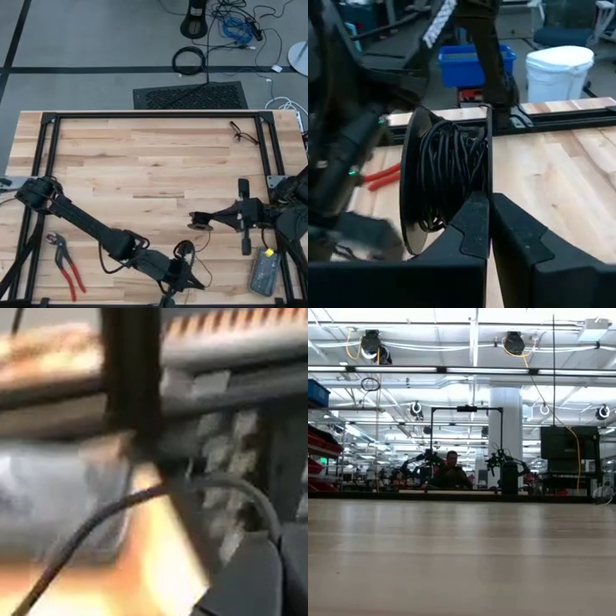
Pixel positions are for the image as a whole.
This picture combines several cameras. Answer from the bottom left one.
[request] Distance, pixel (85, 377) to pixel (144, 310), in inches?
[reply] Roughly 4.7in.
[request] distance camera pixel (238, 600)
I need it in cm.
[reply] Maybe 7.5cm.
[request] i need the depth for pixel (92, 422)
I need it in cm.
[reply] Estimated at 47.2cm.
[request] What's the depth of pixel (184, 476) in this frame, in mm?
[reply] About 454mm from the camera.
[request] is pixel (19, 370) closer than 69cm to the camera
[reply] Yes.
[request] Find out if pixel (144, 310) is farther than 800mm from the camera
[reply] No.
